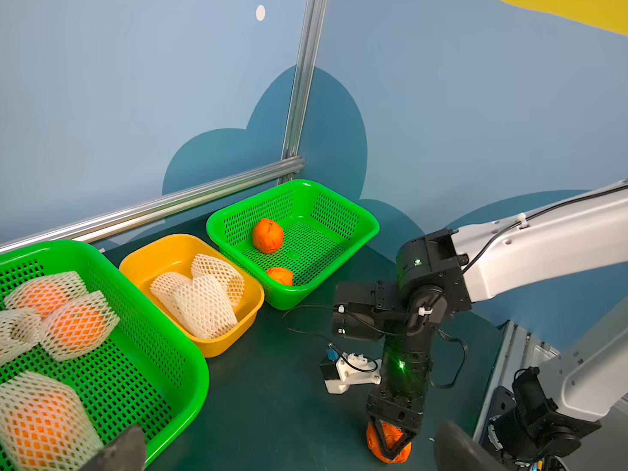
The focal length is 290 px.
Question: Of the two, the surface at (444, 6) and the surface at (458, 453), which is closest to the camera?
Answer: The surface at (458, 453)

Question: Has the surface at (486, 354) got more than 0.4 m of space between it and the camera?
Answer: Yes

Question: What depth does the camera see the surface at (560, 46) at? No need to be exact.
Answer: 0.52 m

Question: Which has the larger distance to the camera, the surface at (548, 166) or the surface at (609, 392)?
Answer: The surface at (548, 166)

Question: What depth does the camera see the surface at (321, 25) at? No need to be exact.
Answer: 0.73 m

Question: Estimate how far the surface at (444, 6) lies from the surface at (321, 25) in the physical scene. No need to be exact.
Answer: 0.27 m

Question: Tell me how far it is between the surface at (458, 453) and the surface at (560, 46). No need to be exact.
Answer: 0.65 m

